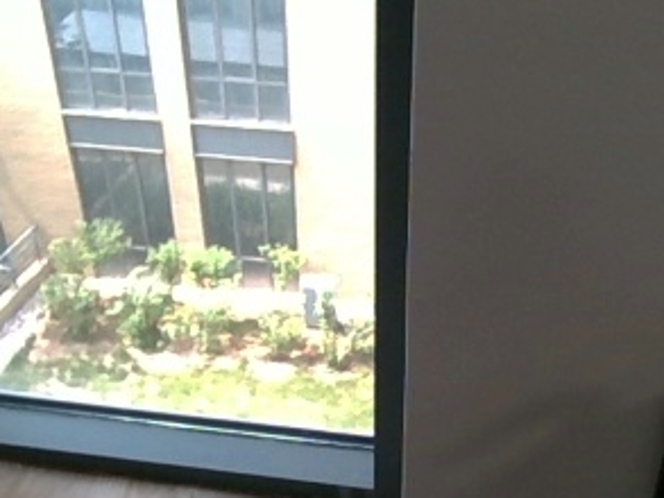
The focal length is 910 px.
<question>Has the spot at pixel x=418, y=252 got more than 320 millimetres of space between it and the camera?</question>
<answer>yes</answer>
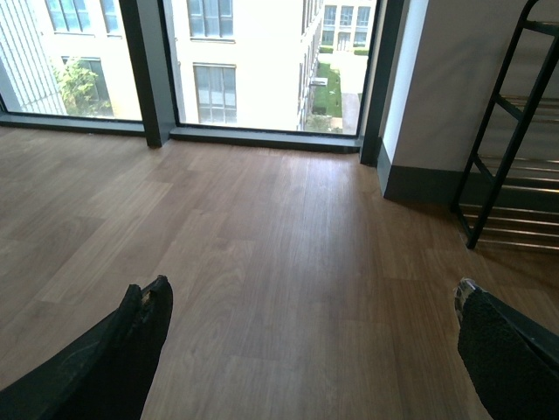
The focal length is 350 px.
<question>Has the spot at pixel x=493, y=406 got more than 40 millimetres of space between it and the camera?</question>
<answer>yes</answer>
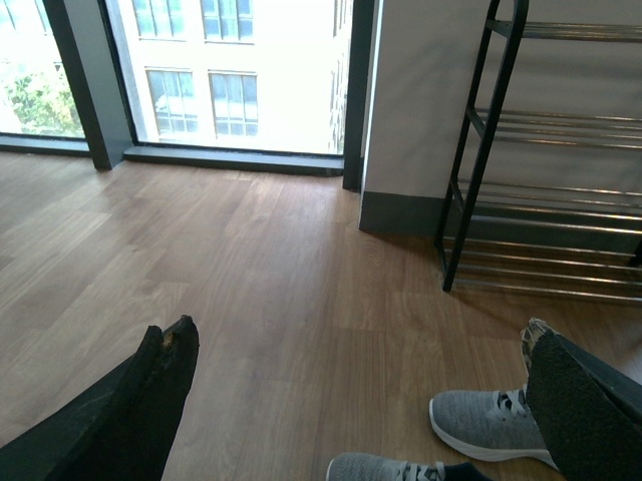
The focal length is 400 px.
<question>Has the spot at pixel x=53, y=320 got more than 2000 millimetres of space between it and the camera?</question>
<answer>no</answer>
